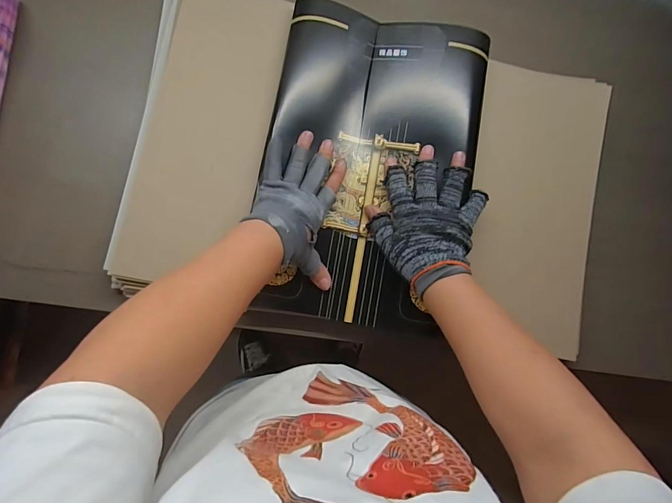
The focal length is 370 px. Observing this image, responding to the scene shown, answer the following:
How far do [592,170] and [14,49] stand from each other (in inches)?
30.96

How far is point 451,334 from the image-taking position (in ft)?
1.233

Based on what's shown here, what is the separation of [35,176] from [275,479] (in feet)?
1.540

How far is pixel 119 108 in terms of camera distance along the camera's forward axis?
48.5 centimetres

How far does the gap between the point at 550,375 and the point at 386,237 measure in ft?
0.706

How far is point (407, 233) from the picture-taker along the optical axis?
0.437 m

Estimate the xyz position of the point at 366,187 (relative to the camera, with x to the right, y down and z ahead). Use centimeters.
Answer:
(4.0, -8.4, 48.9)

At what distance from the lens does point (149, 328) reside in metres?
0.255

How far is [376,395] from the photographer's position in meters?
0.347

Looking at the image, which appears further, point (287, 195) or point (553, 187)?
point (553, 187)

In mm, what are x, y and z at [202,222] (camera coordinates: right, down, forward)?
(-176, -39, 489)

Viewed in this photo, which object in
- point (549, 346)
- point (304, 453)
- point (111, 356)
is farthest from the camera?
point (549, 346)

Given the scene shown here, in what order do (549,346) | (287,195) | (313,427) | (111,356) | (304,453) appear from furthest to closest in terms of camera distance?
(549,346) > (287,195) > (313,427) > (304,453) > (111,356)

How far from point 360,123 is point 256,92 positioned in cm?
14.5

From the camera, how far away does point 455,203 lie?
451 mm

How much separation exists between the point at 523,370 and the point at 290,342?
938mm

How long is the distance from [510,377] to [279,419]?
0.199 metres

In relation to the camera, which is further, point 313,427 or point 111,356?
point 313,427

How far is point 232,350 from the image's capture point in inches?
44.91

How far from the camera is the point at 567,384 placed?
30.5cm

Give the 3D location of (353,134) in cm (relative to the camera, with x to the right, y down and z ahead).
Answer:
(2.2, -15.6, 49.5)

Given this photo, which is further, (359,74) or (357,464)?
(359,74)

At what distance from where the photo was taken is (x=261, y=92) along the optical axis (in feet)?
1.636
